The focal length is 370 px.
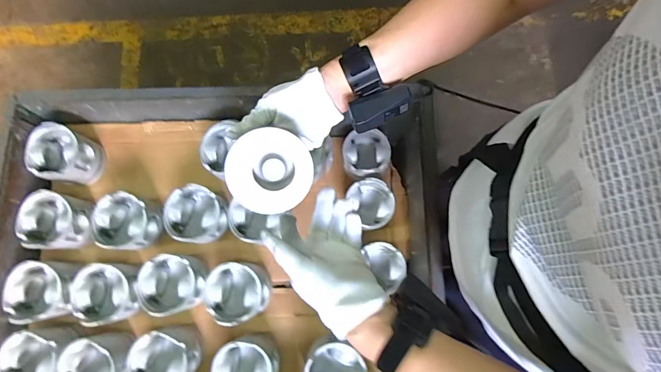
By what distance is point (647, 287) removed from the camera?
0.180 meters

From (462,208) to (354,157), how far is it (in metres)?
0.332

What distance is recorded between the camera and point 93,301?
0.612m

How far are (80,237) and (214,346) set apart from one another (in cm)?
29.4

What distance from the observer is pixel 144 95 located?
2.106 ft

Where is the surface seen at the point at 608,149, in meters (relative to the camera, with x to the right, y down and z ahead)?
(0.149, -0.020, 0.198)

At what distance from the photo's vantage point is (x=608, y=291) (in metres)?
0.203

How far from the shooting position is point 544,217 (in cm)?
28.2

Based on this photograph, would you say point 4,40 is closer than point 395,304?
No

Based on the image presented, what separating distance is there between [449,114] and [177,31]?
105.2 cm

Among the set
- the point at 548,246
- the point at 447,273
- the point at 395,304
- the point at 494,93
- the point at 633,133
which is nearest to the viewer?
the point at 633,133

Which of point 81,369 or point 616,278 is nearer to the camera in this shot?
point 616,278

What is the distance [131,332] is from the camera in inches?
25.36

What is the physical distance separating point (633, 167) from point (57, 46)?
170.7 cm

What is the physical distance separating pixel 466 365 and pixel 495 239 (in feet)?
0.382

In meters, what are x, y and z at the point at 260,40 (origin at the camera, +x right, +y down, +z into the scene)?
(-0.267, -0.553, 1.421)

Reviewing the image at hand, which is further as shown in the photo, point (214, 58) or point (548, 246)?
point (214, 58)

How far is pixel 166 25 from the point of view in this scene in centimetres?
141.2

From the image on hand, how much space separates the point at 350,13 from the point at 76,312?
4.181 ft

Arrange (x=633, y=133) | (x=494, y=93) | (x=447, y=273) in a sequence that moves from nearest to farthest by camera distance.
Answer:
(x=633, y=133), (x=447, y=273), (x=494, y=93)

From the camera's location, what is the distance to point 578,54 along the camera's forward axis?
1.291 meters

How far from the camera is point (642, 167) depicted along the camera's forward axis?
0.182 metres

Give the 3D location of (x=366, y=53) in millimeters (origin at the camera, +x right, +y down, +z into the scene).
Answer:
(40, -146, 414)
